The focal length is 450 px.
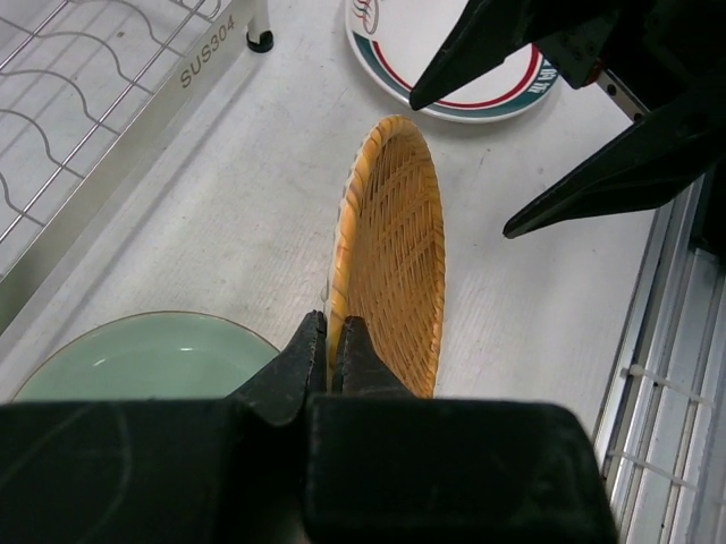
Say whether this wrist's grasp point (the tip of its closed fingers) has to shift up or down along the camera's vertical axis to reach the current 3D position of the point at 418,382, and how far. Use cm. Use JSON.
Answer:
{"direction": "down", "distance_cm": 4.5}

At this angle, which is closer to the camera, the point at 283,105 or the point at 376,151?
the point at 376,151

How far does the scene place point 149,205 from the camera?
33.5cm

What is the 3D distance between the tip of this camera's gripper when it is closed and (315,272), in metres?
0.188

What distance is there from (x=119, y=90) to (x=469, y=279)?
321 mm

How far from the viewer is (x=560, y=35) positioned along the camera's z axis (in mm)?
221

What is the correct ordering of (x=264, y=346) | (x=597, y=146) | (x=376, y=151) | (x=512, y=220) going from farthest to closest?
(x=597, y=146), (x=264, y=346), (x=512, y=220), (x=376, y=151)

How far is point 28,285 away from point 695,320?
1.576 feet

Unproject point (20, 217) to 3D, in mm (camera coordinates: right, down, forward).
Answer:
(-241, -43, 318)

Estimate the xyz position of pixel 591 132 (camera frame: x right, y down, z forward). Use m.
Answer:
(0.216, -0.132, 0.403)

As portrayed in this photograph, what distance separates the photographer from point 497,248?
35.8cm

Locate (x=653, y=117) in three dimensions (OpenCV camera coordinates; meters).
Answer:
(0.110, -0.058, 0.161)

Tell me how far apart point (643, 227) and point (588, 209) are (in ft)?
0.758

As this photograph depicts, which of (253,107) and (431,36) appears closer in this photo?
(253,107)

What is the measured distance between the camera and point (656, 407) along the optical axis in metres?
0.337

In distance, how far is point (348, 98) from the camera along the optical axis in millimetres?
383

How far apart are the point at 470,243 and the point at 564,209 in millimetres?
165

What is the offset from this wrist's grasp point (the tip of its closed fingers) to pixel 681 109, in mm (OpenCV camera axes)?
(121, -76, 7)

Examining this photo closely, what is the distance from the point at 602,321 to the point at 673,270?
0.085 metres

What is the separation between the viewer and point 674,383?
34.4 cm

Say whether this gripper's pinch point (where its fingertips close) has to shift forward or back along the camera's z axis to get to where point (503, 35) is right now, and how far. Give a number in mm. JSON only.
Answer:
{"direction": "forward", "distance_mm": 69}

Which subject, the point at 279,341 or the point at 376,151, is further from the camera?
the point at 279,341

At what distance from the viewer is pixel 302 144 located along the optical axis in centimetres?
36.5

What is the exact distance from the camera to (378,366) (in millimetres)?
98

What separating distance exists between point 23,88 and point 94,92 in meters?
0.053

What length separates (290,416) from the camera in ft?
0.228

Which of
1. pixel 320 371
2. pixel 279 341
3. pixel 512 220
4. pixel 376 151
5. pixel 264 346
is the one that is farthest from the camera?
pixel 279 341
